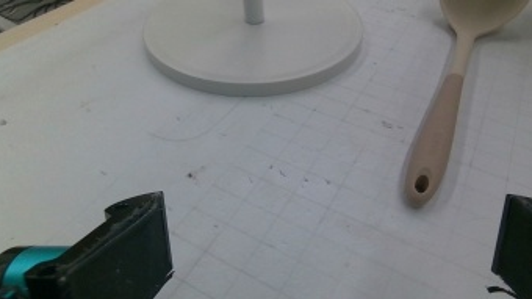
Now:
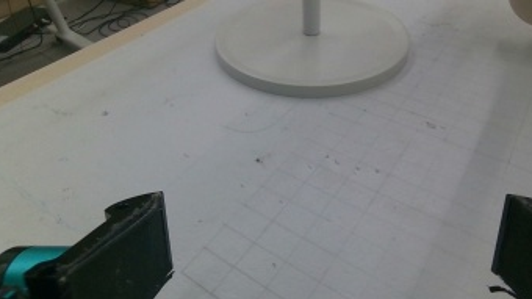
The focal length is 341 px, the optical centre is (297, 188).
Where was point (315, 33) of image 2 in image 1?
[258, 21]
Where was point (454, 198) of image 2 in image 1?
[413, 210]
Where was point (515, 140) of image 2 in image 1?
[476, 138]
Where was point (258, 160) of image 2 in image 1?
[191, 175]
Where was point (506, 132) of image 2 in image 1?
[466, 130]
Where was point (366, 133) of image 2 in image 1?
[316, 137]
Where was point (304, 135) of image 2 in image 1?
[245, 142]
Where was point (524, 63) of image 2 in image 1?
[483, 52]
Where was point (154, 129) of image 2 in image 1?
[65, 140]
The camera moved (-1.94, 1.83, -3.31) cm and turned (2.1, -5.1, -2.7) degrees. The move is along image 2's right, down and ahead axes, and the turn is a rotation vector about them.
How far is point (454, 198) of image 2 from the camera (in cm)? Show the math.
In image 1: (413, 210)
Lens distortion: small
Corrected for the turn = (413, 210) rotated by (-2.1, 5.1, 2.7) degrees = (447, 230)
Shift in y = 230 − 198 = 32 px
Pixels from centre = 230 − 188 = 42 px
Depth = (focal length × move down − pixels from centre × move ahead) ÷ shift = (341 × 1.83 − 42 × (-3.31)) ÷ 32 = (624.03 − (-139.02)) ÷ 32 = 763.05 ÷ 32 = 23.8 cm
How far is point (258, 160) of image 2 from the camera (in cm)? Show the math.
In image 1: (191, 175)
Lens distortion: small
Corrected for the turn = (191, 175) rotated by (-2.1, 5.1, 2.7) degrees = (224, 184)
Shift in x = 224 − 258 = -34 px
Pixels from centre = 224 − 297 = -73 px
Depth = (focal length × move right − pixels from centre × move ahead) ÷ shift = (341 × (-1.94) − (-73) × (-3.31)) ÷ (-34) = (-661.54 − 241.63) ÷ (-34) = -903.17 ÷ (-34) = 26.6 cm
